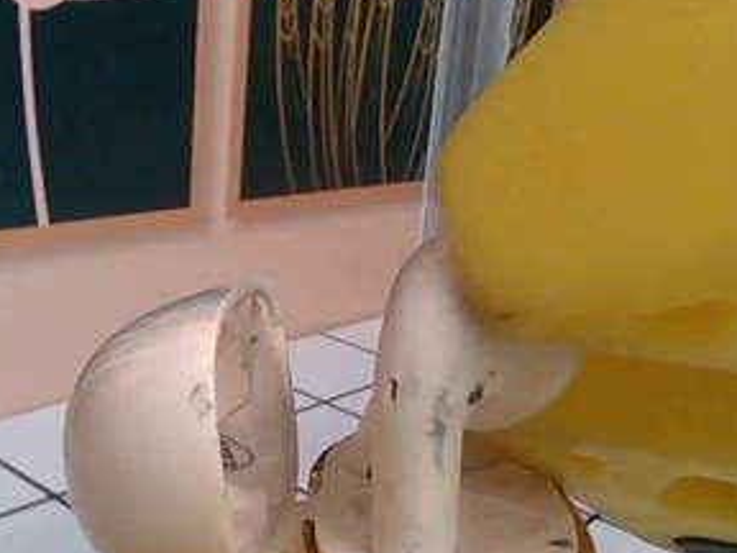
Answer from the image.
Prompt: From where this photo was taken, how far away is the spot at (x=167, y=490) (meters)?
Response: Approximately 0.073 m.

Prompt: Tell me how far into the scene the spot at (x=129, y=503) sits, measured from the camera. (Unit: meters)
Response: That's 0.074 m.

Prompt: I'd like the distance from the camera to the spot at (x=671, y=357). (Unit: meters)
Response: Depth: 0.064 m.

